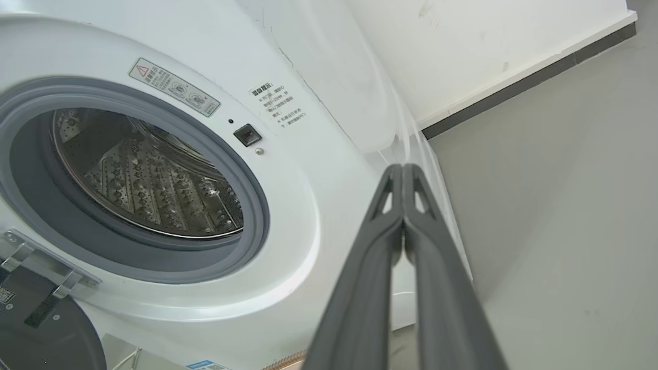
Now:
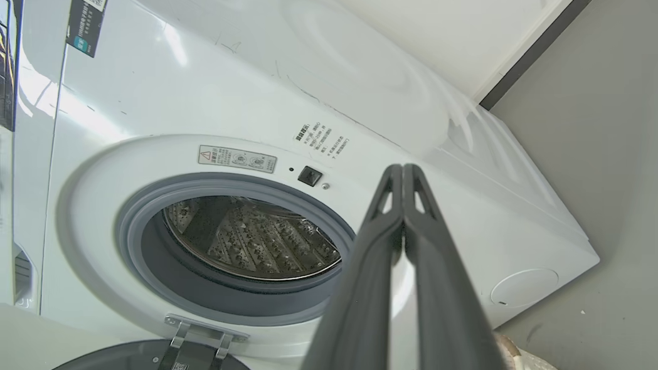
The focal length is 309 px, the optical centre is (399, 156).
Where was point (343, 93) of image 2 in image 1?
[315, 69]
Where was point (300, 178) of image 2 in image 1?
[237, 133]
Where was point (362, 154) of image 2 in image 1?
[312, 134]
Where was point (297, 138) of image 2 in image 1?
[253, 92]
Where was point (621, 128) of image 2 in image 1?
[529, 195]
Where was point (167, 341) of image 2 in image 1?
[1, 260]
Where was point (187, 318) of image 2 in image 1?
[34, 241]
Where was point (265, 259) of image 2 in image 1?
[147, 206]
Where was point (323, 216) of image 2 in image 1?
[244, 181]
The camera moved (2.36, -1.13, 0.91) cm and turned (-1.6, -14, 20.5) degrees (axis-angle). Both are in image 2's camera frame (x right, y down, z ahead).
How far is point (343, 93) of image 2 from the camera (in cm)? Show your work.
In image 1: (315, 69)
Lens distortion: small
With the camera's turn undone = (315, 69) rotated by (1.6, 14, -20.5) degrees = (365, 85)
Shift in x = 365 - 343 = 22 px
Pixels from centre = 365 - 399 = -34 px
Depth = (focal length · move right - pixels from centre · move ahead) / shift = (309 · 2.36 - (-34) · 0.91) / 22 = (729.24 - (-30.94)) / 22 = 760.18 / 22 = 34.6 cm
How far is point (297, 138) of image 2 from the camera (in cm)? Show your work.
In image 1: (253, 92)
Lens distortion: small
With the camera's turn undone = (253, 92) rotated by (1.6, 14, -20.5) degrees = (322, 127)
Shift in x = 322 - 297 = 25 px
Pixels from centre = 322 - 399 = -77 px
Depth = (focal length · move right - pixels from centre · move ahead) / shift = (309 · 2.36 - (-77) · 0.91) / 25 = (729.24 - (-70.07)) / 25 = 799.31 / 25 = 32.0 cm
